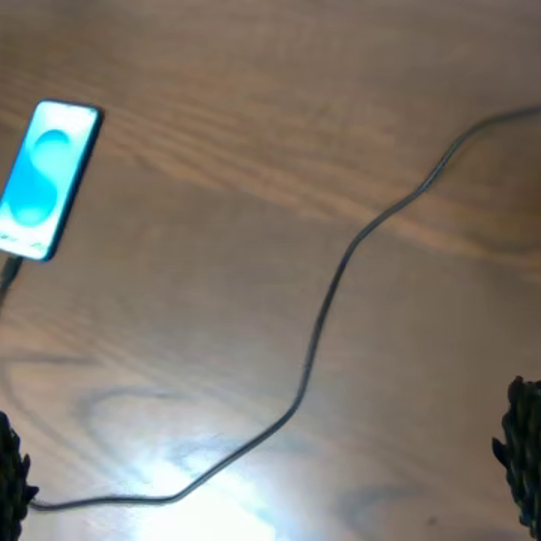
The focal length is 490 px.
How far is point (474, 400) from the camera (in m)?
0.369
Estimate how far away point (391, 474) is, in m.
0.370
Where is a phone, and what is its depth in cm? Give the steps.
Pixel: (57, 145)
Opposite edges: (17, 254), (71, 102)
Size in pixels = √((71 − 17)² + (254 − 102)²) = 161 px
True size ≈ 16.0 cm
Depth = focal length × true size ÷ size in pixels = 490 × 16.0 ÷ 161 = 48.7 cm
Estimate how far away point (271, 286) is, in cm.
41.7
